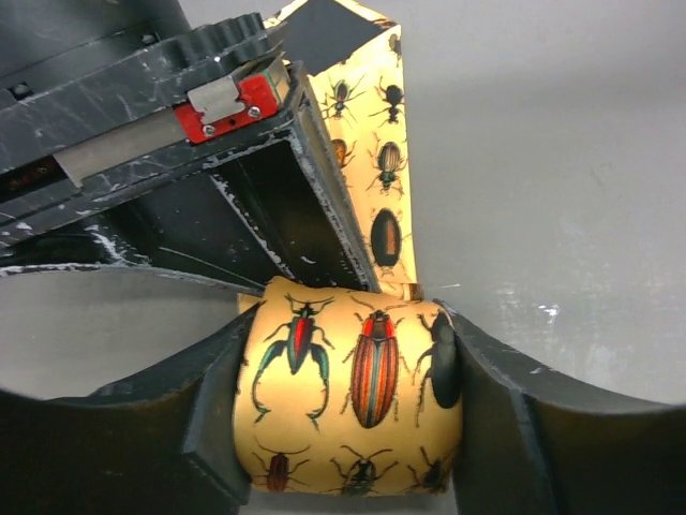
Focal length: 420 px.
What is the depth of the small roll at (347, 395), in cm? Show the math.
True span: about 5.5 cm
Endpoints: (240, 378), (461, 413)
Span in pixels = sqrt((461 - 240)^2 + (413 - 378)^2) = 224 px
Depth = focal length * true span / span in pixels = 420 * 5.5 / 224 = 10.3 cm
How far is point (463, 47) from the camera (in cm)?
20.2
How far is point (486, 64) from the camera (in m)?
0.20
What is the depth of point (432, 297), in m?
0.16
